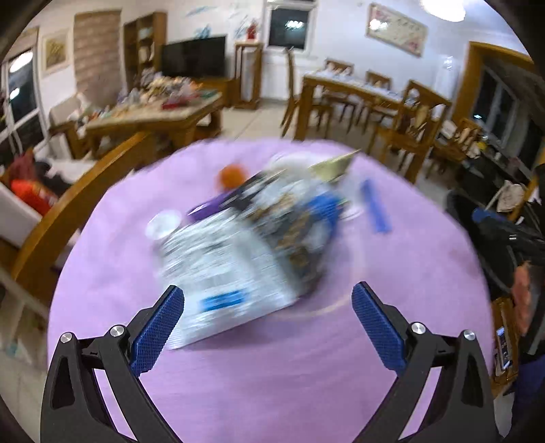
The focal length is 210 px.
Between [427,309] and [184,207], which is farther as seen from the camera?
[184,207]

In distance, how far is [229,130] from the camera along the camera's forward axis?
2.151 metres

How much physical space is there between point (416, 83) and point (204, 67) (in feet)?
9.261

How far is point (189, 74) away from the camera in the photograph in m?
2.456

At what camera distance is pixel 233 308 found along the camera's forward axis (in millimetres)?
136

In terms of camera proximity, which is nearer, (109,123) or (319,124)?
(109,123)

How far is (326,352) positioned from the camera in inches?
5.67

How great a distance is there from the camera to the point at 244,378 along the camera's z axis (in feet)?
0.418

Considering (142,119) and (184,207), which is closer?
(184,207)

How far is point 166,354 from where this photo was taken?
131 mm

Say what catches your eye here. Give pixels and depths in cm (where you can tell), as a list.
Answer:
- blue strip [374,206]: 26.5 cm
- purple packet [204,209]
- purple cloth [272,375]: 13.1 cm
- gold packet [335,165]: 25.9 cm
- white printed wrapper [224,269]: 14.6 cm

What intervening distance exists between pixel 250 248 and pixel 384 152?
1831mm

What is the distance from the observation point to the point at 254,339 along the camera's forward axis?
15.0 cm

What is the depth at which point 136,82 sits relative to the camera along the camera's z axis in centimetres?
252.8

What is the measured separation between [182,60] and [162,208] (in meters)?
3.513

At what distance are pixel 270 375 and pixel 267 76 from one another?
3541 mm

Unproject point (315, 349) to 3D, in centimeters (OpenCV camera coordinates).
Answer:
(3.8, 9.6, 14.6)

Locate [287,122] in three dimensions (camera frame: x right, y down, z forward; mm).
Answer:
(202, -1126, 2037)
